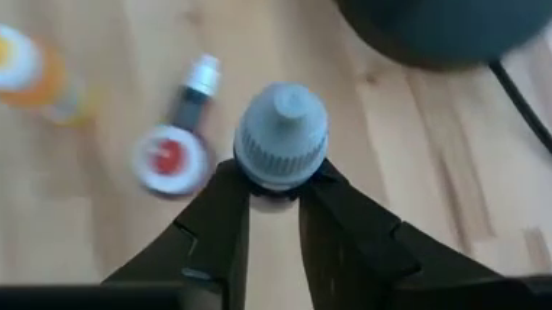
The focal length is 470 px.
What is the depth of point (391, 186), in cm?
28.8
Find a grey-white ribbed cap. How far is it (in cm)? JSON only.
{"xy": [283, 132], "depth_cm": 8.0}
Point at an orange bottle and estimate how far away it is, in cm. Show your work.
Position in the image: (12, 65)
Edge pixels: (10, 105), (42, 44)
Span in the image = √((42 - 10)² + (105 - 44)²) = 69 px
Physical span ≈ 3.2 cm
Distance = focal length × physical span / span in the image = 470 × 3.2 / 69 = 21.8 cm
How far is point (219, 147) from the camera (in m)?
0.290
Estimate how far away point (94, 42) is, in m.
0.301
